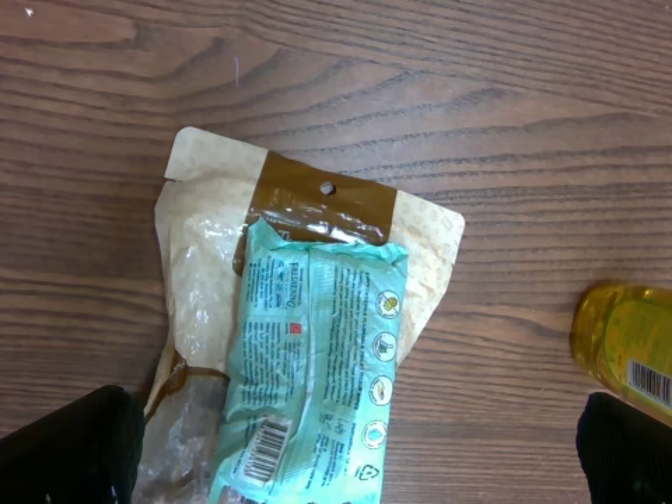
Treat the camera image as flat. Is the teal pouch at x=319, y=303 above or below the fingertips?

above

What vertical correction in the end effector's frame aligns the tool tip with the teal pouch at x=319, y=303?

36 mm down

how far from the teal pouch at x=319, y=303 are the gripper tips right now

107 mm

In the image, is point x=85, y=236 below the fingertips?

no

